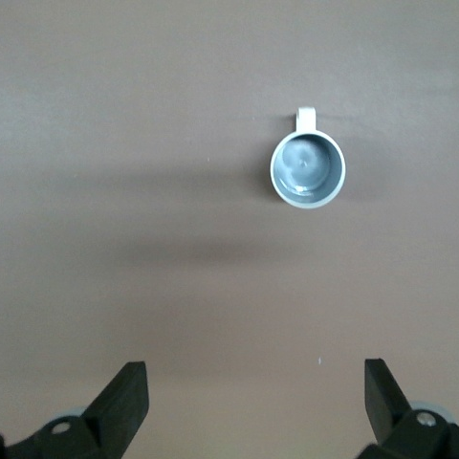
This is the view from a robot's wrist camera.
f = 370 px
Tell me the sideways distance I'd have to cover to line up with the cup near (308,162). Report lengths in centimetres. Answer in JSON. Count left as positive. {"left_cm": -4.9}
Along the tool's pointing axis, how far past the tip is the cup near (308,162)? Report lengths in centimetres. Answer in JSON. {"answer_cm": 34.0}
